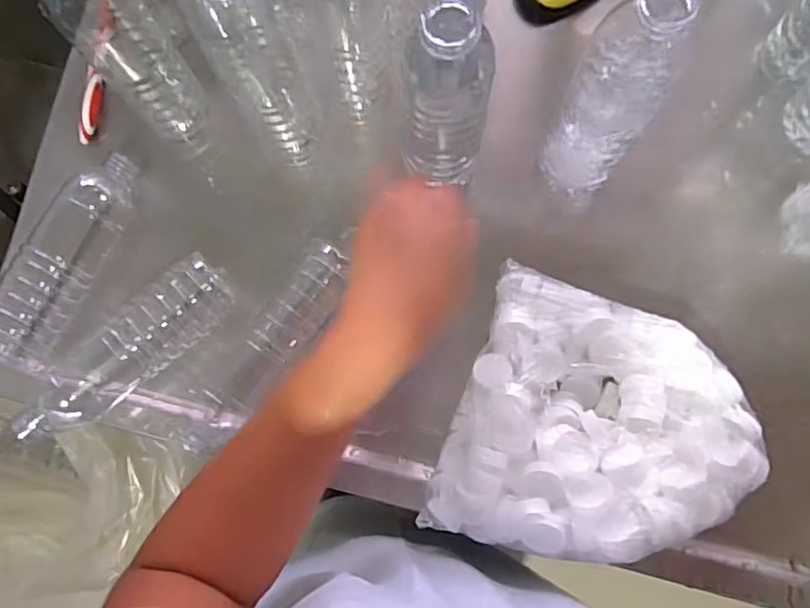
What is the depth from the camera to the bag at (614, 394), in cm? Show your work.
Opposite edges: (465, 386), (761, 487)
Actual size parallel to the image plane ≈ 23.0 cm
Size in the image = √((761 − 465)² + (487 − 386)²) = 313 px
Focal length ≈ 590 px
Distance = focal length × actual size / size in the image = 590 × 23.0 / 313 = 43.4 cm
